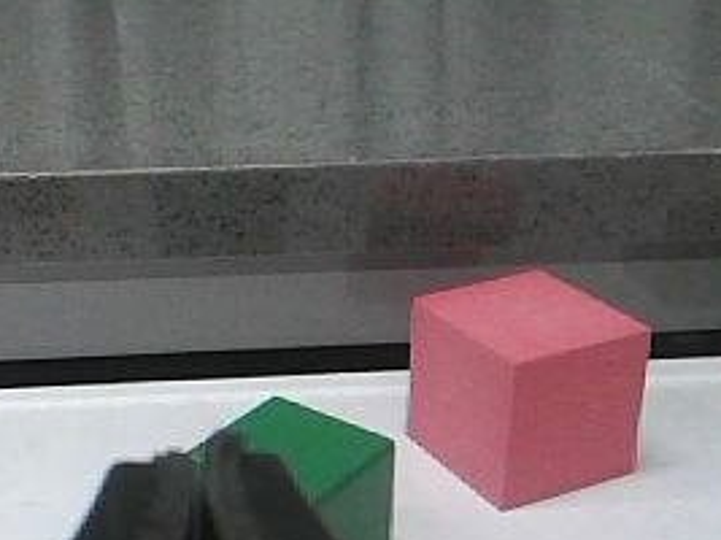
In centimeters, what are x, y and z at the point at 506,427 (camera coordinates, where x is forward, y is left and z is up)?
(47.3, -5.0, -5.5)

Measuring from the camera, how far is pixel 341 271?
564 mm

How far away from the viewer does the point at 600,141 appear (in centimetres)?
56.8

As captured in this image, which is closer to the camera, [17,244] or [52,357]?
[17,244]

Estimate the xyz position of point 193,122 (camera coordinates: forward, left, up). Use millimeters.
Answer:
(582, 74, 65)

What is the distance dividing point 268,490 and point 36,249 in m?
0.43

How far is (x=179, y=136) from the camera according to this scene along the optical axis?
22.21 inches

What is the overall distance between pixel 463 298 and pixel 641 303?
4.44 inches

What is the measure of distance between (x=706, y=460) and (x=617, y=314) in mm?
71

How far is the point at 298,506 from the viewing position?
0.11 metres

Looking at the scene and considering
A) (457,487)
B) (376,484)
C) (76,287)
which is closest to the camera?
(376,484)

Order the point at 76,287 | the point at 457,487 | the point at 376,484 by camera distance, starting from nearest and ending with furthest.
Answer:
the point at 376,484 → the point at 457,487 → the point at 76,287

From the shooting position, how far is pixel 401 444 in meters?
0.52

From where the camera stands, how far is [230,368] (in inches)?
22.71

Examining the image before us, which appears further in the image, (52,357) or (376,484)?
(52,357)

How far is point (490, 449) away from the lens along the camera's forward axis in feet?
1.58

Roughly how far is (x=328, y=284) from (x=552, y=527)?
145 mm

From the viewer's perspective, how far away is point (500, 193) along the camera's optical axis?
551 millimetres

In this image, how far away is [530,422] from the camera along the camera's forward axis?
18.70 inches

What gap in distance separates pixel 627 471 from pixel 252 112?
0.22m

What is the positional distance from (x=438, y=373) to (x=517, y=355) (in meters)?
0.04

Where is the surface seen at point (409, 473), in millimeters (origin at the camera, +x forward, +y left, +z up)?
(504, -18, -76)
